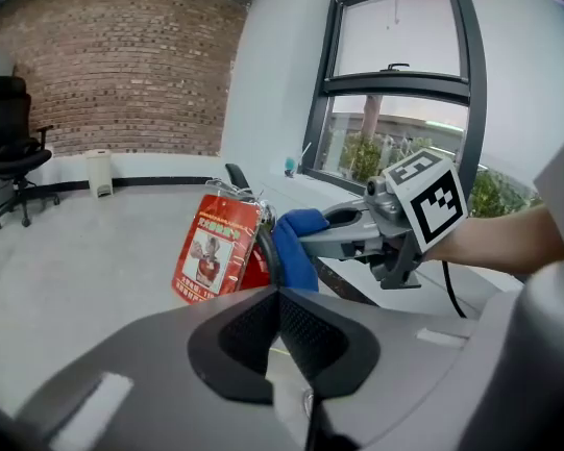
**Question:** How far away from the viewer does the extinguisher @ (249, 273) sit?
**Answer:** Looks like 15.7 cm.

**Question:** Please report the distance between the lens and point (255, 219).
**Answer:** Somewhere near 15.2 cm.

**Question:** Depth estimate for point (386, 228), please.
**Answer:** Somewhere near 14.1 cm.

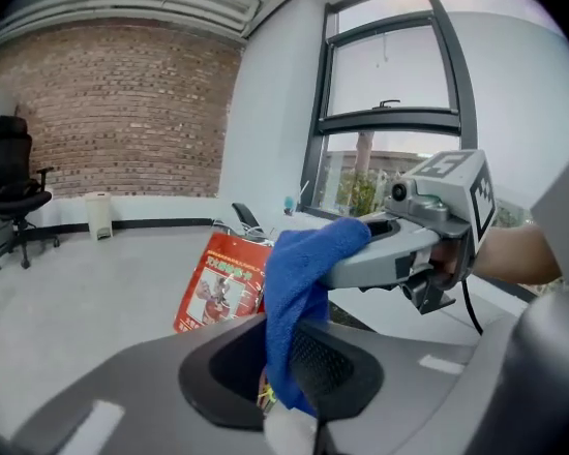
**Question:** How far away from the viewer does the cloth @ (293, 287) sit?
**Answer:** Looks like 8.6 cm.

**Question:** Please report the distance between the lens and point (294, 286).
**Answer:** Somewhere near 8.6 cm.

**Question:** Depth estimate for point (281, 203), please.
**Answer:** Somewhere near 104.9 cm.

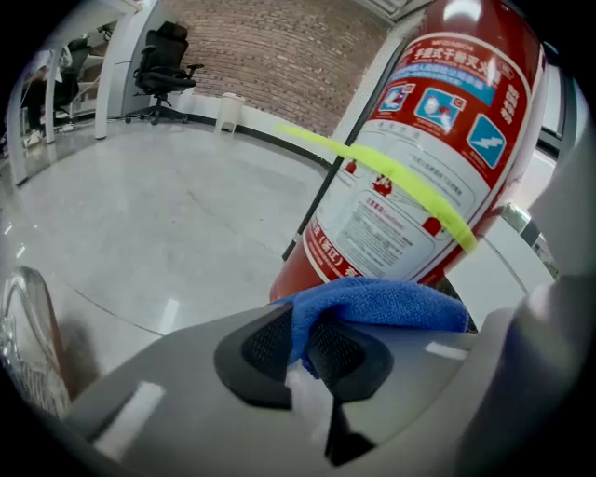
**Question:** How far away from the viewer does the blue cloth @ (382, 302) sit?
**Answer:** Looks like 6.5 cm.

**Question:** Please report the distance between the lens and point (318, 146).
**Answer:** Somewhere near 169.3 cm.

**Question:** Depth estimate for point (279, 247), please.
**Answer:** Somewhere near 27.5 cm.

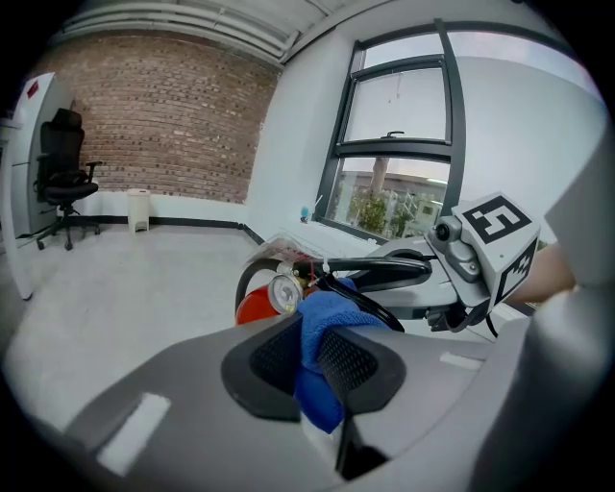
**Question:** How far away from the viewer does point (315, 250) sit?
**Answer:** Looks like 87.5 cm.

**Question:** Please report the distance between the lens and point (289, 171).
**Answer:** Somewhere near 109.8 cm.

**Question:** Depth estimate for point (351, 209), please.
**Answer:** Somewhere near 110.8 cm.

